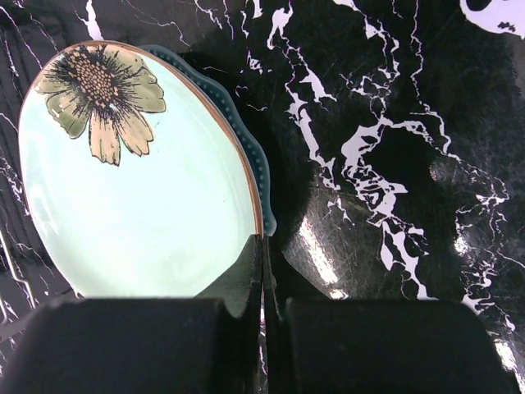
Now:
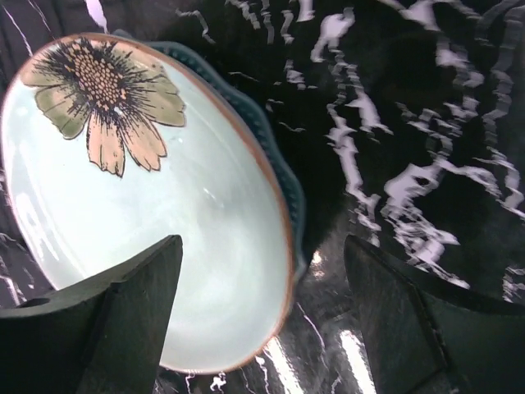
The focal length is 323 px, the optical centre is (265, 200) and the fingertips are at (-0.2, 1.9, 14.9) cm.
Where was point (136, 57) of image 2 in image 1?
[122, 54]
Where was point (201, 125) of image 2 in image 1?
[178, 107]
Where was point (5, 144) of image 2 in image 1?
[21, 151]
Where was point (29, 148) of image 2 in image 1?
[42, 151]
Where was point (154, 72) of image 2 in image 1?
[137, 66]
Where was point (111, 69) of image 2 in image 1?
[105, 70]
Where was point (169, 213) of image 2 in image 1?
[159, 192]
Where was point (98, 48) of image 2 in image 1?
[93, 52]
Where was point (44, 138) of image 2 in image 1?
[55, 140]
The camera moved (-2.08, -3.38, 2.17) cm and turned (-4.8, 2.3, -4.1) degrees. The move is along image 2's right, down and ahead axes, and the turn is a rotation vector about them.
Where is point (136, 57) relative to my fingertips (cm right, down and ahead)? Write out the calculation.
In image 1: (122, 54)
Lens distortion: small
Without the rotation = (122, 54) rotated by (4.8, -2.3, 4.1) degrees = (112, 6)
Disparity in y = 6 - 57 = -51 px
Pixels from centre = 6 - 200 = -194 px
Depth = (focal length * move down - pixels from centre * move ahead) / disparity = (323 * (-3.38) - (-194) * 2.17) / (-51) = (-1091.74 - (-420.98)) / (-51) = -670.76 / (-51) = 13.2 cm
Right of the camera = (x - centre x) * depth / focal length = (136 - 265) * 13.2 / 323 = -5.3 cm
Down from the camera = (y - centre y) * depth / focal length = (57 - 200) * 13.2 / 323 = -5.8 cm
From the fingertips = (right, down, depth) - fingertips = (-5.3, -5.8, 13.2) - (-0.2, 1.9, 14.9) = (-5.1, -7.7, -1.7) cm
Between the fingers? no
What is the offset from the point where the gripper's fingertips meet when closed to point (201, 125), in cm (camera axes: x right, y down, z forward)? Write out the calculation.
In image 1: (178, 107)
Lens distortion: small
Without the rotation = (178, 107) rotated by (4.8, -2.3, 4.1) degrees = (169, 69)
Disparity in y = 69 - 125 = -56 px
Pixels from centre = 69 - 200 = -131 px
Depth = (focal length * move down - pixels from centre * move ahead) / disparity = (323 * (-3.38) - (-131) * 2.17) / (-56) = (-1091.74 - (-284.27)) / (-56) = -807.47 / (-56) = 14.4 cm
Right of the camera = (x - centre x) * depth / focal length = (201 - 265) * 14.4 / 323 = -2.9 cm
Down from the camera = (y - centre y) * depth / focal length = (125 - 200) * 14.4 / 323 = -3.3 cm
From the fingertips = (right, down, depth) - fingertips = (-2.9, -3.3, 14.4) - (-0.2, 1.9, 14.9) = (-2.7, -5.2, -0.5) cm
Between the fingers? no
